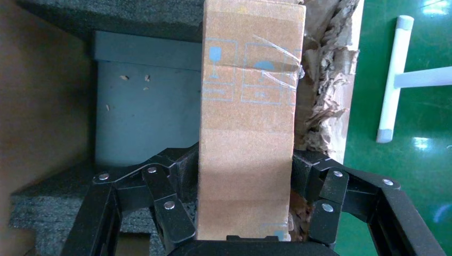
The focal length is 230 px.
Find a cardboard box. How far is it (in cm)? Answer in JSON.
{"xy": [253, 29], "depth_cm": 11.9}
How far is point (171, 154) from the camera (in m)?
0.125
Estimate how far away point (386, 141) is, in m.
1.084
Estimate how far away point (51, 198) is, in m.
0.272
